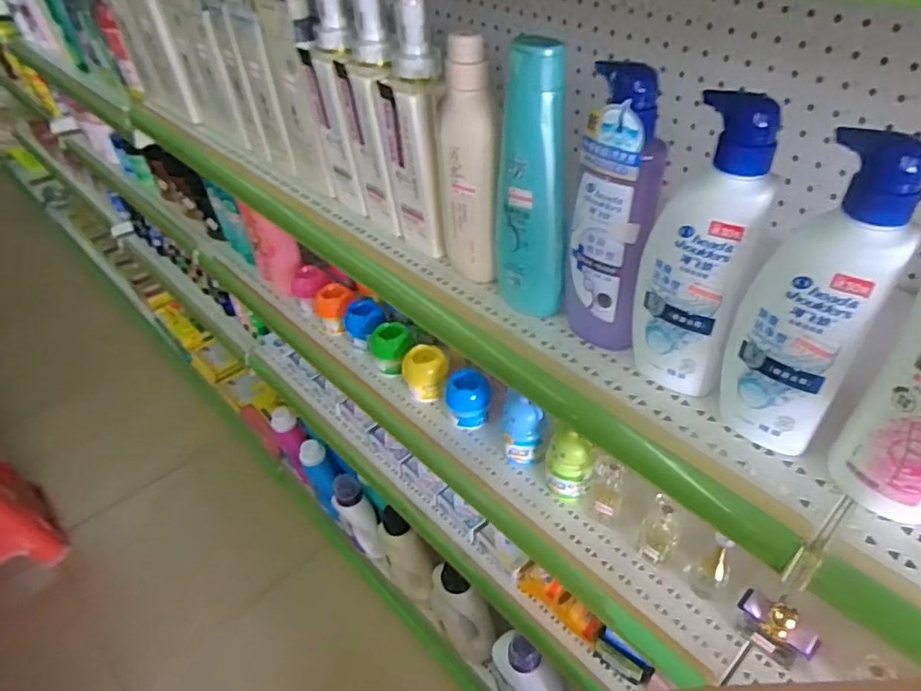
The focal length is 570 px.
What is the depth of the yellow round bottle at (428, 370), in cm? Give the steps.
Edges: (425, 344), (425, 403)
Physical size: about 8.7 cm
Size in pixels = 403 - 344 = 59 px
Depth = focal length * physical size / size in pixels = 570 * 8.7 / 59 = 84.1 cm
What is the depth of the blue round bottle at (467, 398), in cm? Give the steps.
Edges: (467, 367), (467, 429)
Physical size: about 8.9 cm
Size in pixels = 429 - 367 = 62 px
Depth = focal length * physical size / size in pixels = 570 * 8.9 / 62 = 81.8 cm
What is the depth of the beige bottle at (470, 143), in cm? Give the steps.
Edges: (467, 32), (467, 279)
Physical size: about 22.4 cm
Size in pixels = 279 - 32 = 247 px
Depth = focal length * physical size / size in pixels = 570 * 22.4 / 247 = 51.7 cm
